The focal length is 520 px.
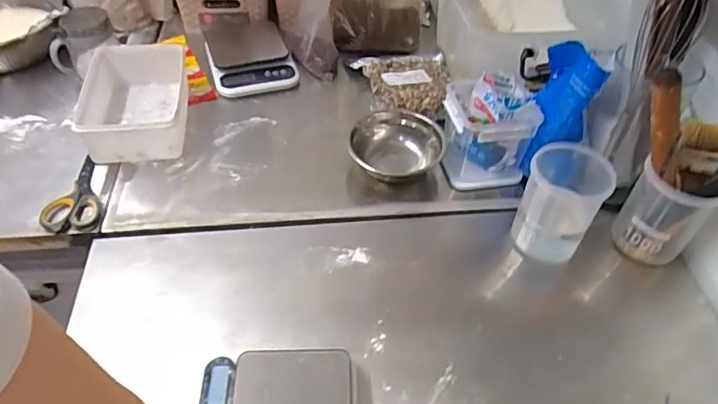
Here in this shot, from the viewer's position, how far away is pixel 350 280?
0.68 meters

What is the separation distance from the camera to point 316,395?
545mm

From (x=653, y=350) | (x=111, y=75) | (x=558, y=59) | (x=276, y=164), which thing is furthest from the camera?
(x=111, y=75)

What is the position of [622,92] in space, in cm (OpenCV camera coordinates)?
(34.2, -14.3, 68.1)

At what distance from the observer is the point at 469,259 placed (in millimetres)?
716

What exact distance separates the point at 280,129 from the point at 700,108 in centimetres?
60.7

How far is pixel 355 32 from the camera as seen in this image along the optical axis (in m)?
0.99

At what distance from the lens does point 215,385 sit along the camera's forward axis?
0.56 meters

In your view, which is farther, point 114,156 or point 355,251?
point 114,156

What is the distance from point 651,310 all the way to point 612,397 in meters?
0.17

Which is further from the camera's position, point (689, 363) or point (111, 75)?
point (111, 75)

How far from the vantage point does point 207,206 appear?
755mm

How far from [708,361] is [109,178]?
0.82 meters

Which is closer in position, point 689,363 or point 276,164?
point 689,363

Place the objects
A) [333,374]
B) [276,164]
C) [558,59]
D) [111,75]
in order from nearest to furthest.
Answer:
[333,374], [558,59], [276,164], [111,75]

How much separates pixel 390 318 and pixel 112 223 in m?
0.41

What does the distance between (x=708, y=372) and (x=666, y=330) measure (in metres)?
0.07

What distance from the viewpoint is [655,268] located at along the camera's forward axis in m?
0.72

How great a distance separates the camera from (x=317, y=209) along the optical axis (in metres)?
0.75

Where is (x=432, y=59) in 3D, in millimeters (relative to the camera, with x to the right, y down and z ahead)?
(131, -255, 937)

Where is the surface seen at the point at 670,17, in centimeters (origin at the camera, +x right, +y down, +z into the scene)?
(35.4, -21.0, 59.5)

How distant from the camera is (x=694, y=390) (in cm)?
57.5

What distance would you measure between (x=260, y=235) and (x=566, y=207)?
1.305 feet
